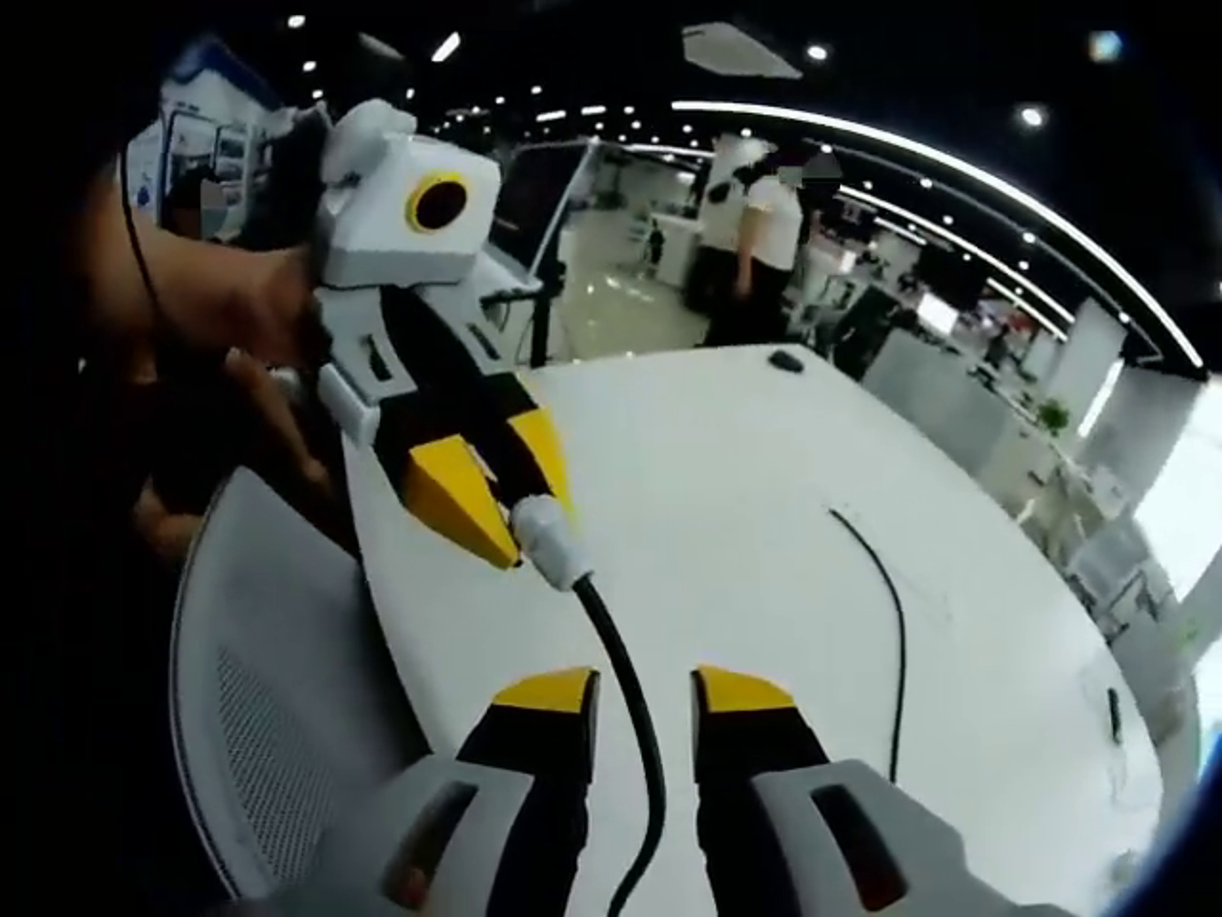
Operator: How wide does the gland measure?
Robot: approximately 17 mm
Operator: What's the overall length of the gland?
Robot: approximately 32 mm
